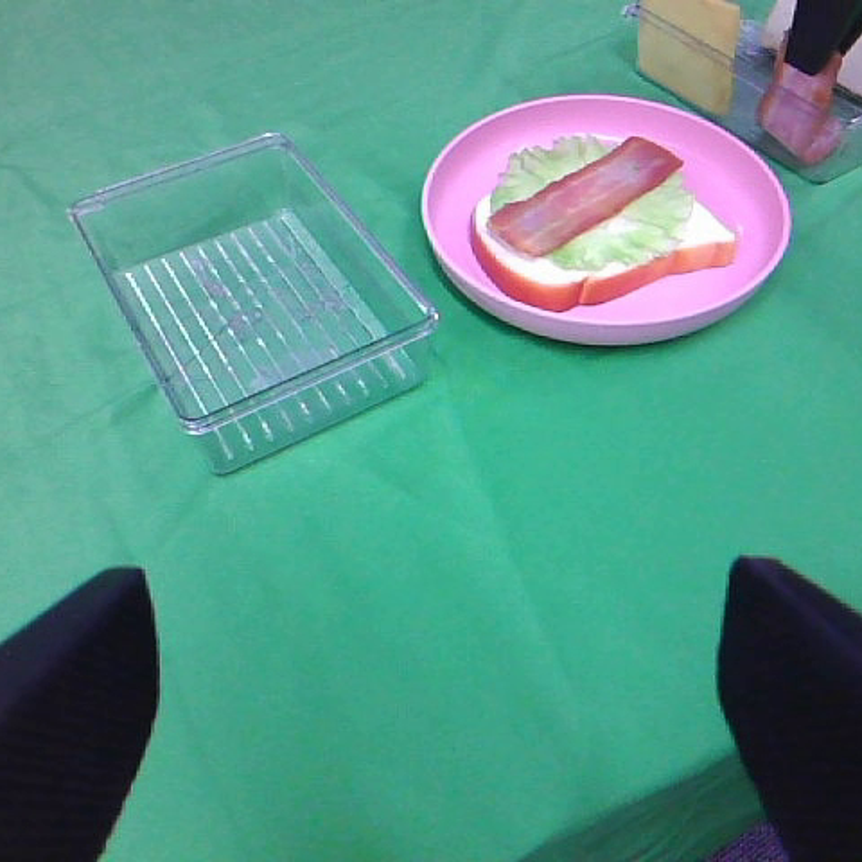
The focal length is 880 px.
**If we only count the gripper's forward direction, how far is the sandwich at x=588, y=219 from the fingertips?**
About 406 mm.

**Tell me the sideways offset of the sandwich at x=588, y=219 relative to the end effector.**
93 mm right.

